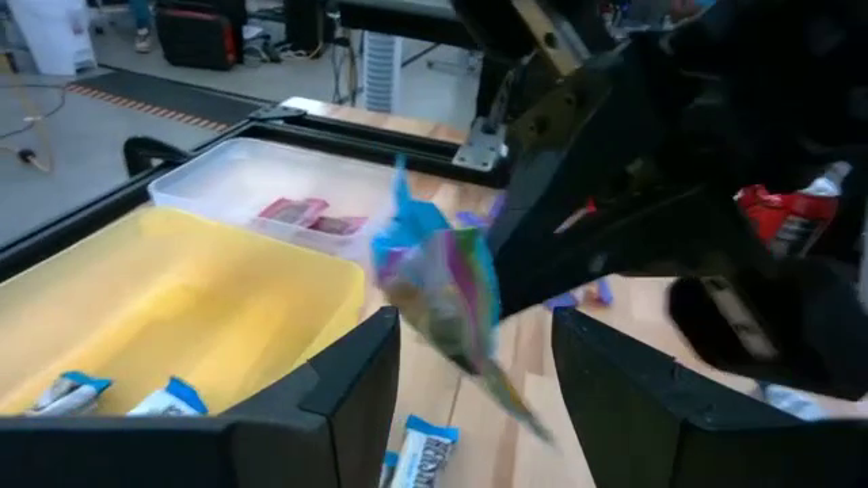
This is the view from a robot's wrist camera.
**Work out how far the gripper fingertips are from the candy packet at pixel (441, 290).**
0.016 metres

